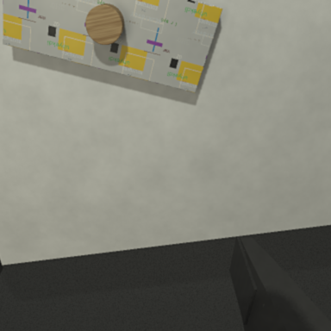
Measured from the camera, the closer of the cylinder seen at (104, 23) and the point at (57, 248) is the cylinder seen at (104, 23).
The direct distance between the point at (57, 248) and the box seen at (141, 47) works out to 390 millimetres.
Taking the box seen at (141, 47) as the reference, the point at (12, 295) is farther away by 1322 millimetres.
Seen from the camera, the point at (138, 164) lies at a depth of 473 millimetres.
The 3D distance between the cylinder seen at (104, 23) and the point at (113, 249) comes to 389 millimetres.
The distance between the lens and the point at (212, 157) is 471 millimetres.
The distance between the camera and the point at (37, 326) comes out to 1834 millimetres.
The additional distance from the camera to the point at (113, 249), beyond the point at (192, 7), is 218 millimetres.
